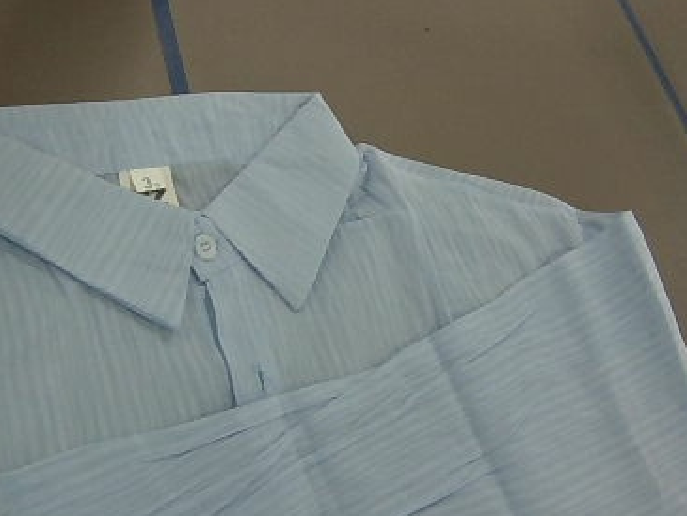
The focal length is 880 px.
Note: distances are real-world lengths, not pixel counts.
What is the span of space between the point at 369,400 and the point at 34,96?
0.685 feet

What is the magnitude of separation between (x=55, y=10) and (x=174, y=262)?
0.487 feet

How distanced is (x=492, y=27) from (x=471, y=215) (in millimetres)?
170

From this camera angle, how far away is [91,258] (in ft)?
1.207

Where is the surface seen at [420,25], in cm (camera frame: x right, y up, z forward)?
(4.9, 14.9, 56.5)

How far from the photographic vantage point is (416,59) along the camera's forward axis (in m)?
0.545

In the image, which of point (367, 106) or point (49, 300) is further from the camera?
point (367, 106)

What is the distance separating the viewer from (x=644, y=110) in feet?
2.113

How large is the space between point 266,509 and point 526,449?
0.147 meters

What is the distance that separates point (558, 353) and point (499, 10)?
262mm

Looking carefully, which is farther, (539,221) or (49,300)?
(539,221)

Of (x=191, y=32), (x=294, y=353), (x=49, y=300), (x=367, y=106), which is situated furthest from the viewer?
(x=367, y=106)

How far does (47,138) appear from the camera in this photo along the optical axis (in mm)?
387

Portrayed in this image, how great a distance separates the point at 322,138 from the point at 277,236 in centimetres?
6.8

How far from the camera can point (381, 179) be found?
1.543 ft

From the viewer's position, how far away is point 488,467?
0.421 m

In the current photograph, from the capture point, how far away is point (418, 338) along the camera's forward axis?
1.440 ft

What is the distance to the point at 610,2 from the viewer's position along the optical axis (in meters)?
0.695

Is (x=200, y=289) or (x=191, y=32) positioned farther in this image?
(x=191, y=32)

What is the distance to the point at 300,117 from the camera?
18.04 inches

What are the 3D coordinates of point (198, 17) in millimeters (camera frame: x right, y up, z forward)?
(-79, 131, 470)

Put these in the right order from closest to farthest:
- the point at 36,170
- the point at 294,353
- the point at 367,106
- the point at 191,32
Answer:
the point at 36,170
the point at 294,353
the point at 191,32
the point at 367,106

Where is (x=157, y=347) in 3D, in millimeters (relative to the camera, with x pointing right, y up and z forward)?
(-79, -38, 366)
